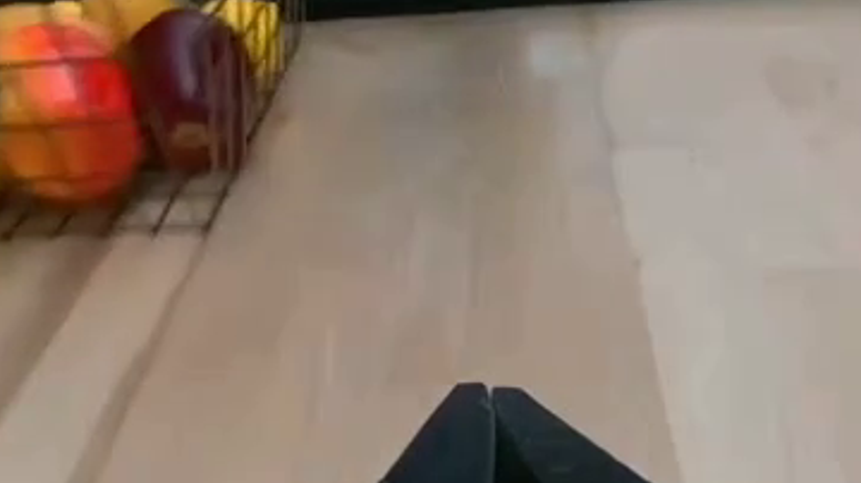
1. Would you mind estimating how wide the red fruit @ column 192, row 65 is?
(1) 13 centimeters
(2) 6 centimeters
(3) 64 centimeters
(4) 29 centimeters
2
2. Distance of the red fruit @ column 192, row 65 from the lens?
(1) 39 centimeters
(2) 25 centimeters
1
